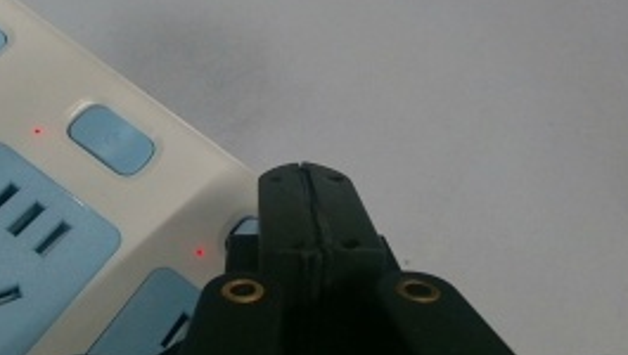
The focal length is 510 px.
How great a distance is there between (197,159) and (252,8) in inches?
3.69

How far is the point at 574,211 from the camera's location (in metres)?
0.204

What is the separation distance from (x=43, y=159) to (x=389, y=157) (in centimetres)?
11.3

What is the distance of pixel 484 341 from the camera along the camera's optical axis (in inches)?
2.60

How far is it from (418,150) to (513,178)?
0.040m

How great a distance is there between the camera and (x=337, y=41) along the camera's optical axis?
7.81 inches

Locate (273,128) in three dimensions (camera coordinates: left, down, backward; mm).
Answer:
(13, -16, -165)

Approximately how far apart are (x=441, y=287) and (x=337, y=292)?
0.016 m

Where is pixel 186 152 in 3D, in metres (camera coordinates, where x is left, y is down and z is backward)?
(0.030, -0.006, -0.116)

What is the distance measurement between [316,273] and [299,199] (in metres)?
0.016

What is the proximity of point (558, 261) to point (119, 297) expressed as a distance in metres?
0.152

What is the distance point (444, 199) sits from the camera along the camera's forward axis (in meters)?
0.180

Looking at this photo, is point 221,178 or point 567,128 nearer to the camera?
point 221,178

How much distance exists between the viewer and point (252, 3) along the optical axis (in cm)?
19.0

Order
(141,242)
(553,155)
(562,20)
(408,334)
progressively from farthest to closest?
(562,20), (553,155), (141,242), (408,334)

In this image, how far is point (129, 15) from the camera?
0.537 ft

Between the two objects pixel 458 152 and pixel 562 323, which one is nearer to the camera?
pixel 562 323

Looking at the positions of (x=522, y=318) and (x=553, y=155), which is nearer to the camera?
(x=522, y=318)

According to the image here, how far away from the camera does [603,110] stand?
24.6 centimetres

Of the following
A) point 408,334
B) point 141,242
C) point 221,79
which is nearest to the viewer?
point 408,334

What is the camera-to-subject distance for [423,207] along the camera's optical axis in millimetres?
174

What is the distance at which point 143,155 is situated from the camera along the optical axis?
0.110 meters

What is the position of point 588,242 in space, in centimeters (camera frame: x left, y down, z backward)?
(-9.8, 2.3, -19.8)
